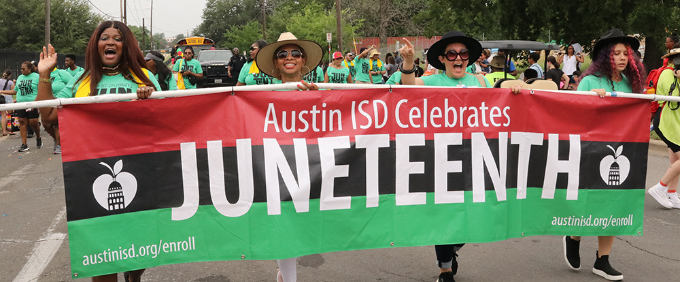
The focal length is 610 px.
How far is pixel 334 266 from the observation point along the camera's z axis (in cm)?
514

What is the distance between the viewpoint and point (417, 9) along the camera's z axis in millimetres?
52312

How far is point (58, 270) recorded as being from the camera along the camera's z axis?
16.5 feet

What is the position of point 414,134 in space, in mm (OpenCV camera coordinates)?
(483, -42, 3953)

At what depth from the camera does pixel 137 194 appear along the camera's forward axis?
354 cm

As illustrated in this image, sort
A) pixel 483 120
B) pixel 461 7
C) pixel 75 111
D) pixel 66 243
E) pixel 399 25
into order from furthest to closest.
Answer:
pixel 399 25
pixel 461 7
pixel 66 243
pixel 483 120
pixel 75 111

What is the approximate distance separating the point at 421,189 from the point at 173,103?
65.1 inches

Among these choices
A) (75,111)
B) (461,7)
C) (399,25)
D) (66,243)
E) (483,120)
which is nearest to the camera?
(75,111)

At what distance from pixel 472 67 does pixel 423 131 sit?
6949 mm

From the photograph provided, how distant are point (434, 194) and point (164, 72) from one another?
16.5ft

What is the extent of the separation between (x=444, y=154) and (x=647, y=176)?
6.28 metres

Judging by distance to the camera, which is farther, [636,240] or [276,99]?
[636,240]

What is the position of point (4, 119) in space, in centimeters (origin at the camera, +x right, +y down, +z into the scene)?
(-867, -55, 1575)

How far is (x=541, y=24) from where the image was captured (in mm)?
19578

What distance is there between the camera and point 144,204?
3.56 meters

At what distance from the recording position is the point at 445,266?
4.35m

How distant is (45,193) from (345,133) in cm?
602

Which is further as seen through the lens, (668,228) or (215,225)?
(668,228)

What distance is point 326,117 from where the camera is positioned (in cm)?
380

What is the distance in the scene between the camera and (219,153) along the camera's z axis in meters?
3.64

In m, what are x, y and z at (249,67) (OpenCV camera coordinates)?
(-1.43, -1.15, 9.62)

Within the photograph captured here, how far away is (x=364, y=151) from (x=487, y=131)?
878 mm

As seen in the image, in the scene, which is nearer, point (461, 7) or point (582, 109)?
point (582, 109)
